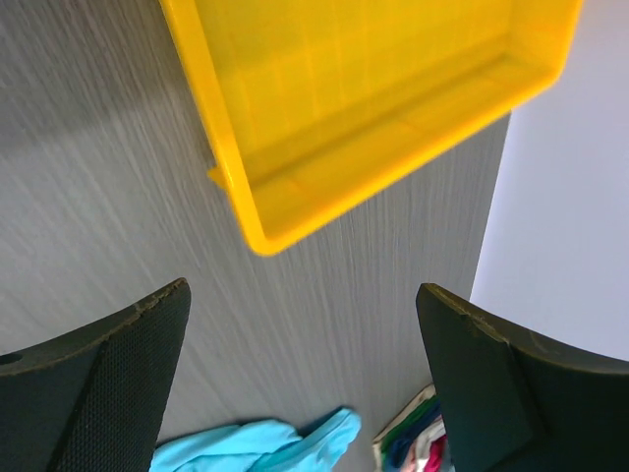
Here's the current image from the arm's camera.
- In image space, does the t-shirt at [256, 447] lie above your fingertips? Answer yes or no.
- No.
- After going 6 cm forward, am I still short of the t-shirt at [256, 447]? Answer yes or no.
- no
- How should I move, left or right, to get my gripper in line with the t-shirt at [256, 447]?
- Left, that's it.
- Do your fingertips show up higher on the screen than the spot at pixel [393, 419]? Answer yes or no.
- Yes.
